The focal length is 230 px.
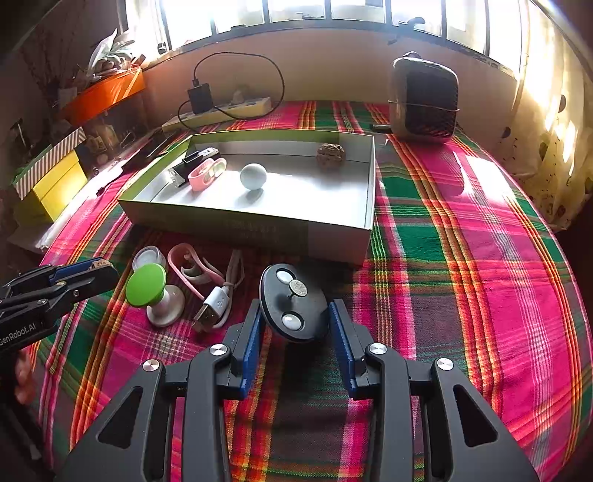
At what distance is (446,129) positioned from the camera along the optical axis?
25.5 centimetres

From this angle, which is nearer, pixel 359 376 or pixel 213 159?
pixel 359 376

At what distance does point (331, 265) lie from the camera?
155mm

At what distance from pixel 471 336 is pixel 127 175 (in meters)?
0.493

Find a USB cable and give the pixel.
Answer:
(217, 302)

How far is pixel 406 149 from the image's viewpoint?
270mm

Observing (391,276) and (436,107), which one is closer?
(391,276)

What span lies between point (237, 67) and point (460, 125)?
0.565m

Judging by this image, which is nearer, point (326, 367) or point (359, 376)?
point (359, 376)

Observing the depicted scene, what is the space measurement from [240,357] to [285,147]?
24.0cm

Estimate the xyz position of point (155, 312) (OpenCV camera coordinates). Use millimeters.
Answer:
(-97, 44, 133)

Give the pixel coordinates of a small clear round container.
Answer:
(149, 258)

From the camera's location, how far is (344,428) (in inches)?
3.48

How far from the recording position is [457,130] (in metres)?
0.354

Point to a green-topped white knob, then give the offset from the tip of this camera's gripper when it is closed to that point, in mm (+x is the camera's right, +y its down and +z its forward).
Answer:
[148,284], offset (-93, -14, -9)

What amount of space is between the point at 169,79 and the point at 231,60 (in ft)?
0.635

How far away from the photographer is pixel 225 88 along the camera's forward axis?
459 millimetres

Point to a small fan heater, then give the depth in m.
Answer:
(424, 100), 0.229 m

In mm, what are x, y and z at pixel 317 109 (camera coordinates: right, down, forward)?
(48, -292, 413)

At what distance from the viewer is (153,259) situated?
150mm

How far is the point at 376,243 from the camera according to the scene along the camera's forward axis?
0.544 feet
